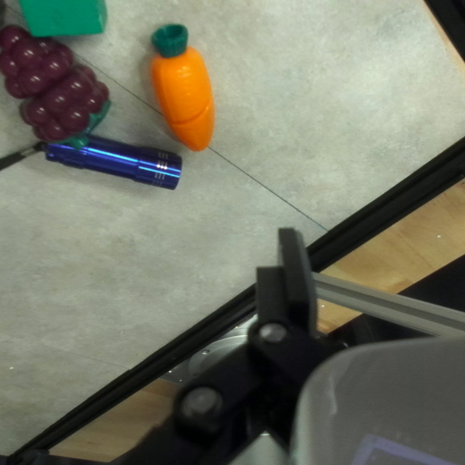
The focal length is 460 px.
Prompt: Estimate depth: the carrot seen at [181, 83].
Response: around 26.7 cm

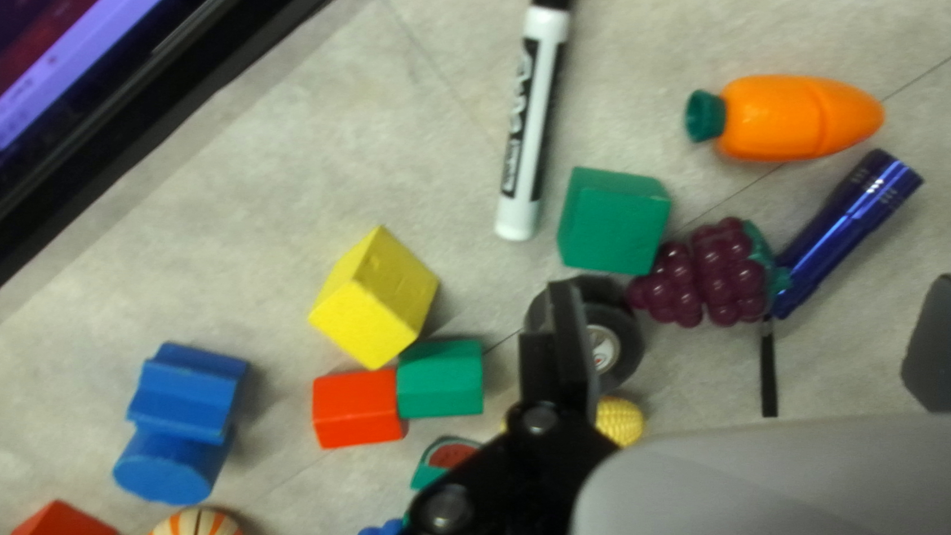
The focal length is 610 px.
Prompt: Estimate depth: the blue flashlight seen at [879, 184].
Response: around 26.6 cm

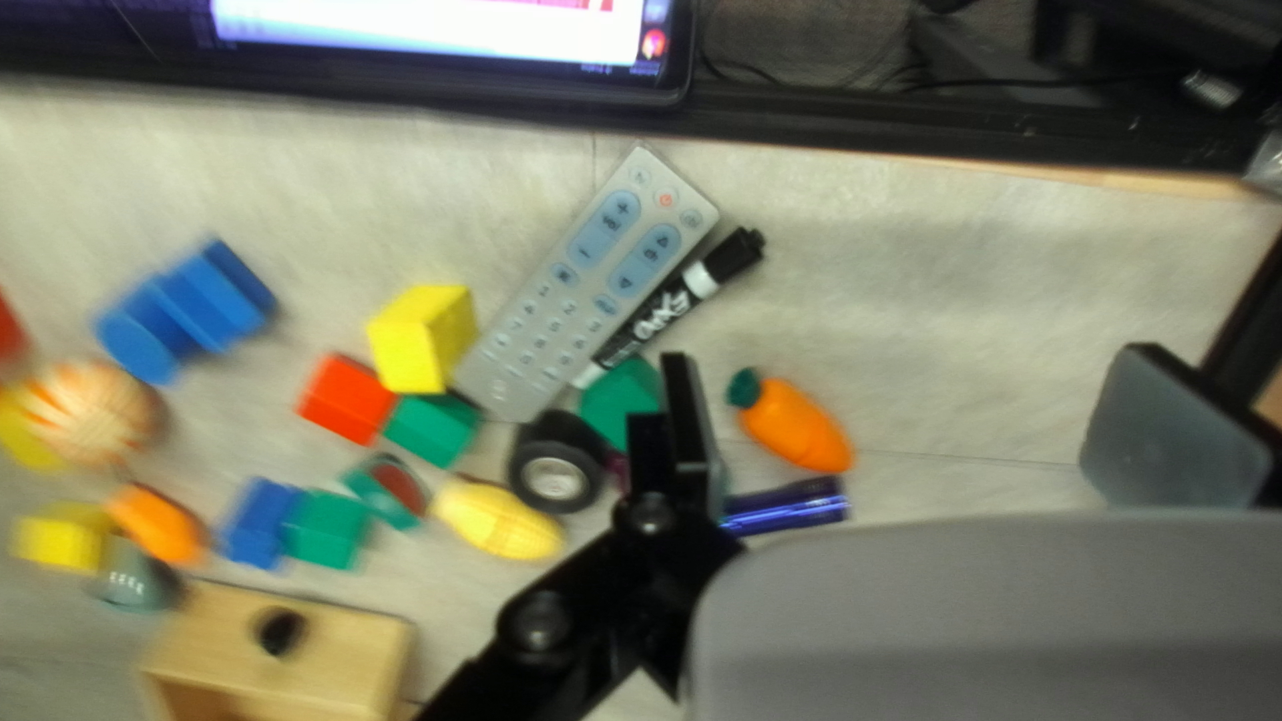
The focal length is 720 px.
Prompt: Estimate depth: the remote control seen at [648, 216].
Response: around 32.0 cm

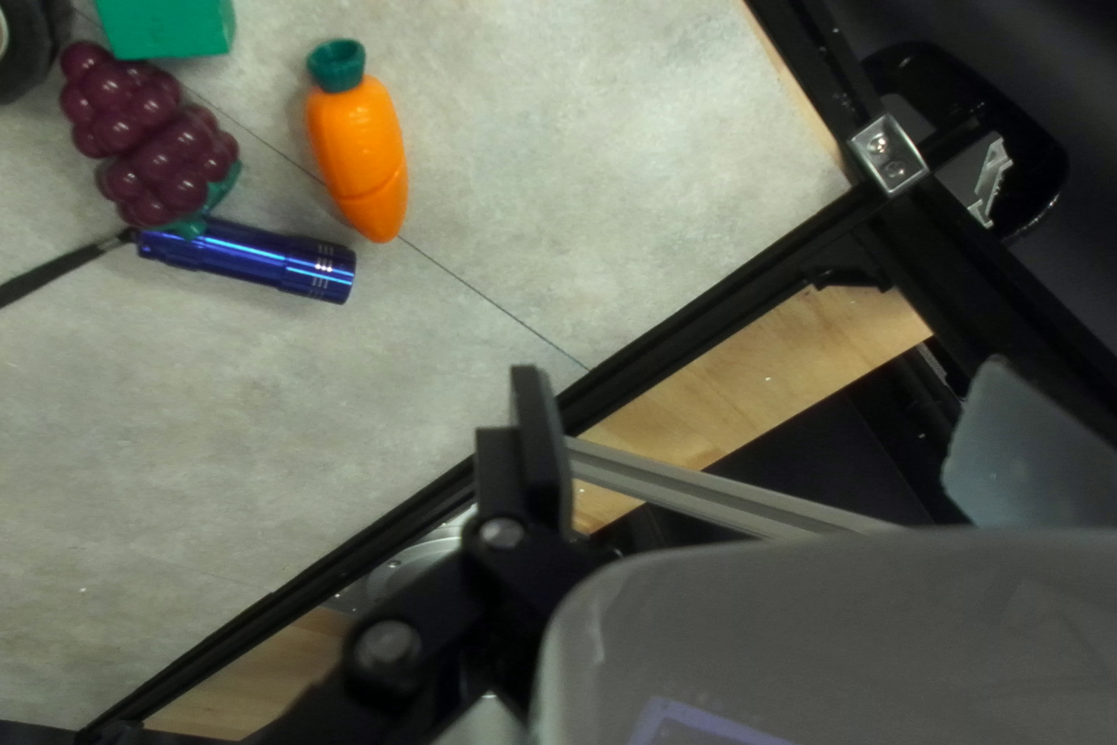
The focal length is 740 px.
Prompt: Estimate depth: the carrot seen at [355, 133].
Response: around 26.7 cm

